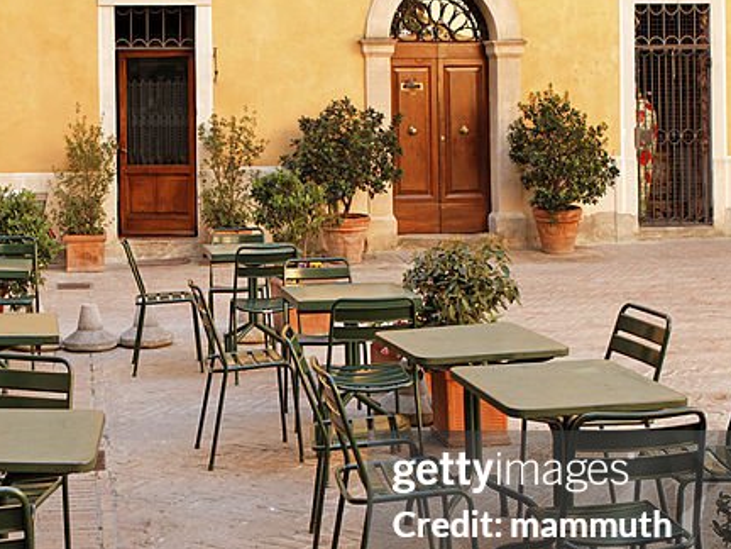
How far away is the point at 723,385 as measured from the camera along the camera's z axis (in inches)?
375

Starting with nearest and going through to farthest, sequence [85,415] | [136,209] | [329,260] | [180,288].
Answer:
1. [85,415]
2. [329,260]
3. [180,288]
4. [136,209]

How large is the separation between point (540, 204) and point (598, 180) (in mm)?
713

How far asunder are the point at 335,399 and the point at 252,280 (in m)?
4.81

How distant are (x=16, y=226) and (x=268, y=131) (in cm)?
584

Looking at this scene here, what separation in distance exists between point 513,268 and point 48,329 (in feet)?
32.5

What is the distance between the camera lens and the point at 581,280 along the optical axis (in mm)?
15473

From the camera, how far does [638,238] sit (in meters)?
19.1

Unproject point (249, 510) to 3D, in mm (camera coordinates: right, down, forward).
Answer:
(-518, 1056, 6737)

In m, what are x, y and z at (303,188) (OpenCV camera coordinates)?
(-0.65, -0.89, 15.74)

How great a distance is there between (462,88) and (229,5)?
3.05m

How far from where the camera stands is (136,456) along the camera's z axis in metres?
7.85

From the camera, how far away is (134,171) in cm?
1784

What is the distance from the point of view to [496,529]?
21.1 feet

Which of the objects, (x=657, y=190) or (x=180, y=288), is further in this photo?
(x=657, y=190)

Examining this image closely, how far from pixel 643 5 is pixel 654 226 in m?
2.70

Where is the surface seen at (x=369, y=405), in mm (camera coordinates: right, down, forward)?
(16, 586, 6785)

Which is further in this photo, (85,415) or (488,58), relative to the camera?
(488,58)

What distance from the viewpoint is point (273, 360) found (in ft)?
27.9

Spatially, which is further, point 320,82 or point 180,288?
point 320,82

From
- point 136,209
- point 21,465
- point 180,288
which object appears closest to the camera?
point 21,465

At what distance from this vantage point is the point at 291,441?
27.0 ft

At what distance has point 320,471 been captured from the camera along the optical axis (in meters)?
5.77
